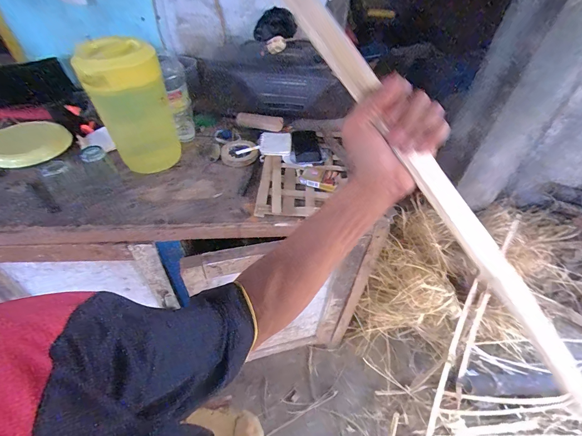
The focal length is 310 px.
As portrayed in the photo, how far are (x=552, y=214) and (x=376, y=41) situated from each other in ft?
3.728

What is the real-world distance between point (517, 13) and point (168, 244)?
1117 mm

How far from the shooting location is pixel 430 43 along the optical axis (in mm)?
1030

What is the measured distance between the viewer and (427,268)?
1.194m

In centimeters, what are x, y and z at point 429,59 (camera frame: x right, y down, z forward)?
(47.1, -54.1, 106.1)

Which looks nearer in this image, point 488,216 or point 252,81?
point 252,81

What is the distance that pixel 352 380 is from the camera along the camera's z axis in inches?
46.96

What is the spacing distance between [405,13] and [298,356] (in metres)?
1.251

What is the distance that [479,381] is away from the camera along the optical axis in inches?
44.27

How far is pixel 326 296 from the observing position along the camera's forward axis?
91.5 cm

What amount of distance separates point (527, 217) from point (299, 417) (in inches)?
50.57

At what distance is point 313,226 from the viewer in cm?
31.1

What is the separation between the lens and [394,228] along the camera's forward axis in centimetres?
136.7

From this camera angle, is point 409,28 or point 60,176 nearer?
point 60,176

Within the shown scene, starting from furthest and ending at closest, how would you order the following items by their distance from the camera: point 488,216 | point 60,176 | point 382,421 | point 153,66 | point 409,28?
point 488,216 > point 382,421 > point 409,28 > point 60,176 > point 153,66

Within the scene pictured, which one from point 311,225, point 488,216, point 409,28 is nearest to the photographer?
point 311,225

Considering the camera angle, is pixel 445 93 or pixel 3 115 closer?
pixel 3 115

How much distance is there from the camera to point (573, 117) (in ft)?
4.021

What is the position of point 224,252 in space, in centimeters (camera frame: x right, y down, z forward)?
(-14.4, 7.6, 67.7)

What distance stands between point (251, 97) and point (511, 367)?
1.336m

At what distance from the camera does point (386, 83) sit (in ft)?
0.832

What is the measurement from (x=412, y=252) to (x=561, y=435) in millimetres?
776

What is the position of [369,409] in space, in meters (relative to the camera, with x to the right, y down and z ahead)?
(0.288, 0.700, 1.139)
